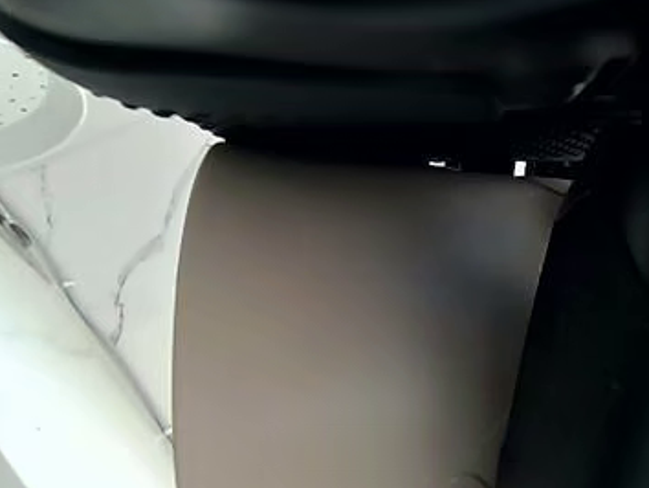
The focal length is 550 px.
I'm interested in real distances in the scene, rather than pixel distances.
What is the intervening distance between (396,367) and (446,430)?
0.49 inches

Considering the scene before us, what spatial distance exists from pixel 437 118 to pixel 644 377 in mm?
38

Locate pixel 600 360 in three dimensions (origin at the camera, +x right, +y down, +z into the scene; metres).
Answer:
(0.030, 0.013, 0.057)

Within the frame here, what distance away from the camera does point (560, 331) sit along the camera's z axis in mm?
63

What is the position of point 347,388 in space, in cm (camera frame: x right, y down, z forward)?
(0.3, 2.1, 8.3)

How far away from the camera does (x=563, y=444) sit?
6.2 cm

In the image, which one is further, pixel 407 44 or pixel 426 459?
pixel 426 459

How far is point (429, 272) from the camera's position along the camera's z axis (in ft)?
0.272

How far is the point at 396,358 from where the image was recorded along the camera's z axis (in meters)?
0.082

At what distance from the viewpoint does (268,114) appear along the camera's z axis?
7.2 centimetres

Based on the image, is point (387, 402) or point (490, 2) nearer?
point (490, 2)

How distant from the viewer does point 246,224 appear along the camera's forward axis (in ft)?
0.287

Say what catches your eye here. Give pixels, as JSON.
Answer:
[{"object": "cup", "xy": [347, 391]}]

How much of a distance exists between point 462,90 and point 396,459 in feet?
0.179

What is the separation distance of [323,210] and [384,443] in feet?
0.119

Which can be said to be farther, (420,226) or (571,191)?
(420,226)

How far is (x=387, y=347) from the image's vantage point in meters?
0.082

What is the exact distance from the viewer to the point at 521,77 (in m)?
0.057
